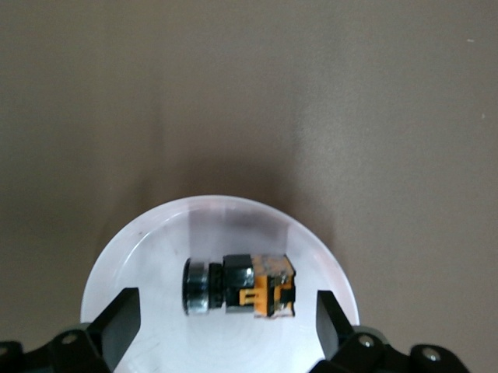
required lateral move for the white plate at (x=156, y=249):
left
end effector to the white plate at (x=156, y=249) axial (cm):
4.6
